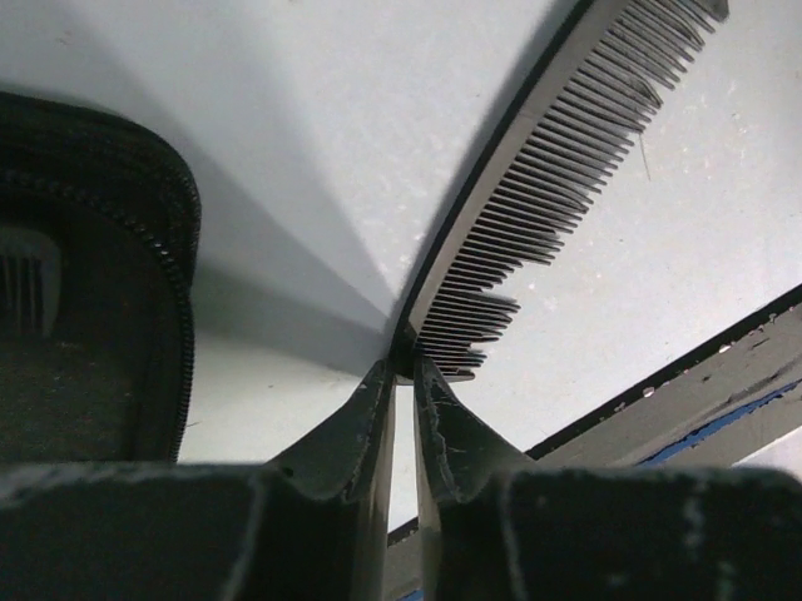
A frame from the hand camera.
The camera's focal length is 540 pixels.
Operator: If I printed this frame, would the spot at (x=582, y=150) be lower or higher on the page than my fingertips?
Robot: Higher
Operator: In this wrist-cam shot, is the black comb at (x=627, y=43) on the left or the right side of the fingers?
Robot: Right
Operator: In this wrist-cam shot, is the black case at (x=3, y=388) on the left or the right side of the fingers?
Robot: Left
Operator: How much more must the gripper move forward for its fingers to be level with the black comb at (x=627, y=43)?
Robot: 1.1 inches
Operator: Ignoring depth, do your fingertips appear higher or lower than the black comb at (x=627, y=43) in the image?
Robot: Lower
